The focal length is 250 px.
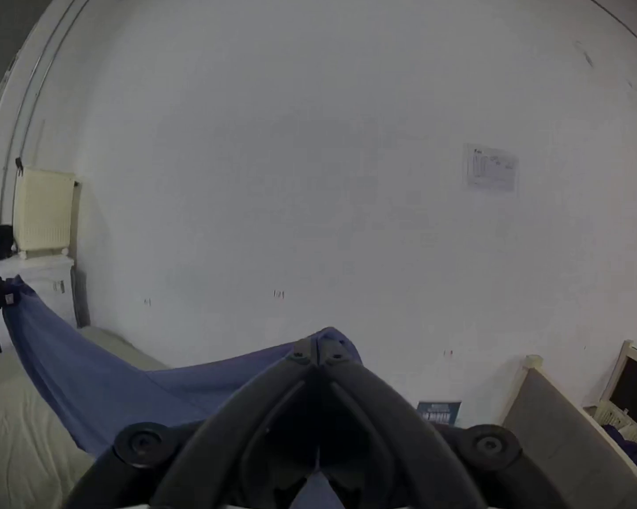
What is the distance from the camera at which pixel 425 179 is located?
72.3 centimetres

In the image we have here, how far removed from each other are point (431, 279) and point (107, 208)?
152.9cm

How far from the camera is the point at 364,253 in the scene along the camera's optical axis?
2.560 ft

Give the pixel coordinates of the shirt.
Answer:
(105,389)

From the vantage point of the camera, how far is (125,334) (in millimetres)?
1031

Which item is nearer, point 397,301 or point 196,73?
point 397,301

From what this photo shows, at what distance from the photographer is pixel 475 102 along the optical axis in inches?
25.70

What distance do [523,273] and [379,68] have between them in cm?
88.7

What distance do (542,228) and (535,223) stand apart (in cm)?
4.1

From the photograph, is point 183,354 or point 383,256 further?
point 183,354

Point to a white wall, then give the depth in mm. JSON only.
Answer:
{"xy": [311, 124], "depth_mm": 778}

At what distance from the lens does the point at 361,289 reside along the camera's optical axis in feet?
2.59

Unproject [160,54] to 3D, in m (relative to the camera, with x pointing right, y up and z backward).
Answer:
(-0.877, 1.068, -0.887)

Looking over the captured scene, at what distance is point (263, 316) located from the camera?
861mm

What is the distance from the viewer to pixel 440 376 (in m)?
0.76

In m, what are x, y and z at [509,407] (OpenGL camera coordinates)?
(0.702, -0.592, -0.643)

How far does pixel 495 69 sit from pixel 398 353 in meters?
1.12

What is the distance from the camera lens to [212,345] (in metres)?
0.92
